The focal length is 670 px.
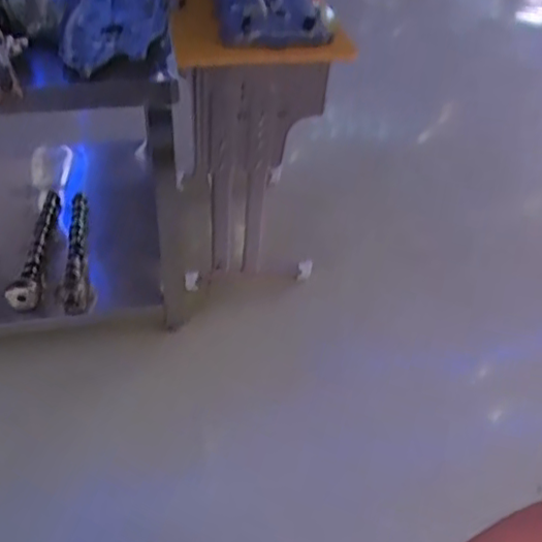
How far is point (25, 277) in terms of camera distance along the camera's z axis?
5.352 feet

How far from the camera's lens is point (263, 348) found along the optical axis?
2.037 m

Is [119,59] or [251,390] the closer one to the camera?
[119,59]

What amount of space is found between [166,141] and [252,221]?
36.8 cm

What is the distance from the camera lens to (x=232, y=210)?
1.697m

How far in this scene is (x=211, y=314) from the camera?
1903 millimetres

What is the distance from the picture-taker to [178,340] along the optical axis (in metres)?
1.940

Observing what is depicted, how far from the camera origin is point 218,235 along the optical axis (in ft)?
5.695

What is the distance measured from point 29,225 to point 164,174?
0.477 metres

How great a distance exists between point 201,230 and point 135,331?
1.138 ft

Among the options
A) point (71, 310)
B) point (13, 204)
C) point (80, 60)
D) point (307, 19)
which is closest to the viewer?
point (80, 60)

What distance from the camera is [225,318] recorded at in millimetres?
1921

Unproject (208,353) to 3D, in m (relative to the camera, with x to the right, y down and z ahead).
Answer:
(-0.186, 0.243, 1.981)

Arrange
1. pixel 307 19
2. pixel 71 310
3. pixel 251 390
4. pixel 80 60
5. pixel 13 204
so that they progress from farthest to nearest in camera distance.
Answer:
pixel 251 390
pixel 13 204
pixel 71 310
pixel 307 19
pixel 80 60

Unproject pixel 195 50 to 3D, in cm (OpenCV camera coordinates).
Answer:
(-16.4, -47.9, 144.6)

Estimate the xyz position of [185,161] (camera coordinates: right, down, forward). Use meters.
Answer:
(-0.207, -0.265, 1.616)

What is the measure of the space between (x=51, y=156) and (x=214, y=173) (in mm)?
783

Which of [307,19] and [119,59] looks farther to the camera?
[307,19]

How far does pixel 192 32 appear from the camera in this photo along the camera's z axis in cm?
143.8

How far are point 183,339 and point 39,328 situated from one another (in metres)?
0.413

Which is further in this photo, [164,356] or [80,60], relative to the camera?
[164,356]

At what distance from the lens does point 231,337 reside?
197.2 centimetres

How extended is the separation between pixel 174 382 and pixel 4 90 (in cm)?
106.9
